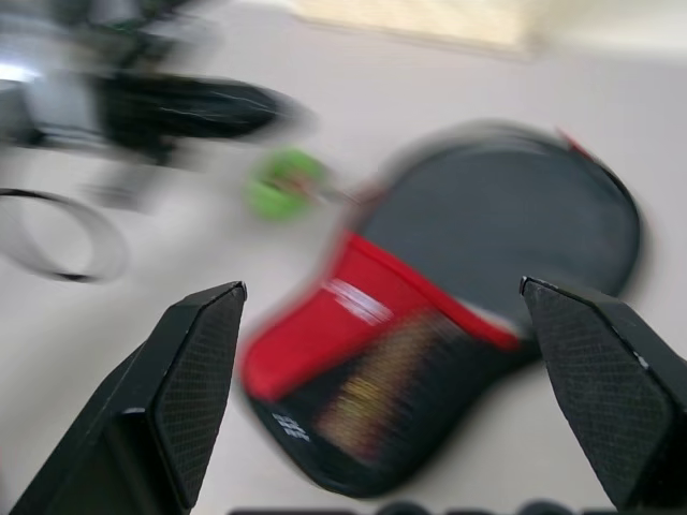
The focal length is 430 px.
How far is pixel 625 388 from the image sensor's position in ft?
0.224

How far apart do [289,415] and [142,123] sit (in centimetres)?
18.0

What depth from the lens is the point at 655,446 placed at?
0.203 ft

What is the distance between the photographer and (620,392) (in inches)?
2.73

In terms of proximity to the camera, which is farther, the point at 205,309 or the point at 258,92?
the point at 258,92

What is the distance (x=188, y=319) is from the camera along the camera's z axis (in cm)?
7.6

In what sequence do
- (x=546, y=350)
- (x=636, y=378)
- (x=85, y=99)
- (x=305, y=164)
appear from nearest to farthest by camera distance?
(x=636, y=378)
(x=546, y=350)
(x=85, y=99)
(x=305, y=164)

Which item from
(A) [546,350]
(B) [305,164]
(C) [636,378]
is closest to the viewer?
(C) [636,378]

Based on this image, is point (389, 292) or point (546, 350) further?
point (389, 292)

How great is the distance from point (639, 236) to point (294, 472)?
0.262 m

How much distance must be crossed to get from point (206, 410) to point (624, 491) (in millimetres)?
73

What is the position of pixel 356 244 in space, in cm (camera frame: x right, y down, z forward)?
(1.3, -0.9, 28.6)

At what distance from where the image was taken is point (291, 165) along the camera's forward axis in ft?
1.165

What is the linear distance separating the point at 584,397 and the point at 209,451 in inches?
2.85

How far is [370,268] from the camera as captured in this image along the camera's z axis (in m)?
0.276

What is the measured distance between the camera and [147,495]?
64 millimetres

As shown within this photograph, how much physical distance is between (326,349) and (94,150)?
7.02 inches

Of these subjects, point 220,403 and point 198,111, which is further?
point 198,111

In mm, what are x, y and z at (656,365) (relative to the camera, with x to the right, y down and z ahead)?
(49, 17, 65)

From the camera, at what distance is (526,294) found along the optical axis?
0.107 metres

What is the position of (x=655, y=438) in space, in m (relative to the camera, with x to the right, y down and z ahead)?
(0.047, 0.027, 0.062)

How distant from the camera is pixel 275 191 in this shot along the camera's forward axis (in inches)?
13.60
